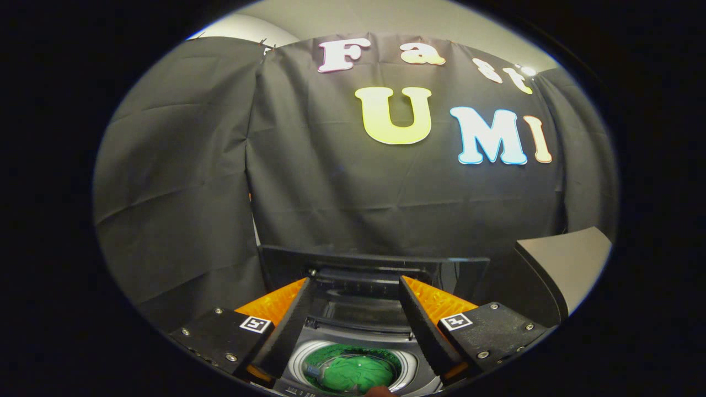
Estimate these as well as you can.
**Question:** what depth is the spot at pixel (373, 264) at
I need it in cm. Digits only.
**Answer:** 20.9

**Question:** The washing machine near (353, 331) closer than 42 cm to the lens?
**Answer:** yes

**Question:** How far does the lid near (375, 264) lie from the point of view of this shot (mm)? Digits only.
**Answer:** 209

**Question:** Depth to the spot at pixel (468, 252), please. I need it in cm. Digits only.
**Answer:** 66.4

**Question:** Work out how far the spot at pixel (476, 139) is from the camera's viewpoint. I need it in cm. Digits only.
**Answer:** 58.1

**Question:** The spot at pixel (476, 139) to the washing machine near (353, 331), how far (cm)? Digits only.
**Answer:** 83.3

